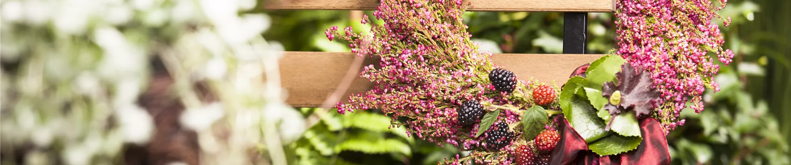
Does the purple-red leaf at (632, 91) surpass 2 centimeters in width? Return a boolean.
true
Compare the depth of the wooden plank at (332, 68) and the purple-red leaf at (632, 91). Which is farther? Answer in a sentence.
Of the wooden plank at (332, 68) and the purple-red leaf at (632, 91), the more remote from the camera is the wooden plank.
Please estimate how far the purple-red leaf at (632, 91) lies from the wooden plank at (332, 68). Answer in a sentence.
Taking depth into account, the purple-red leaf at (632, 91) and the wooden plank at (332, 68) are 26.1 centimeters apart.
